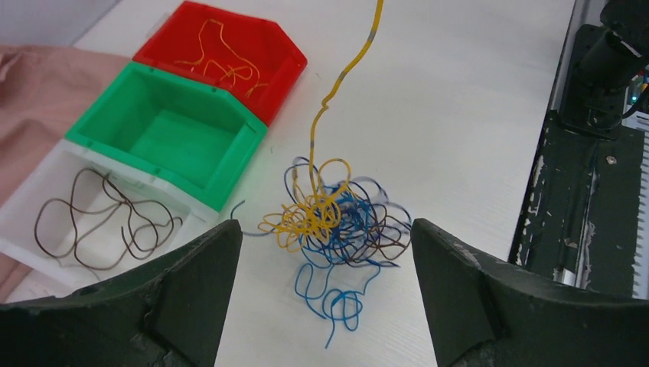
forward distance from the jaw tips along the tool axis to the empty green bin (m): 0.241
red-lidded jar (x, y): Not in the image.
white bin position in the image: 30,186
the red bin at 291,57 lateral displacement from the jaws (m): 0.048 to the left
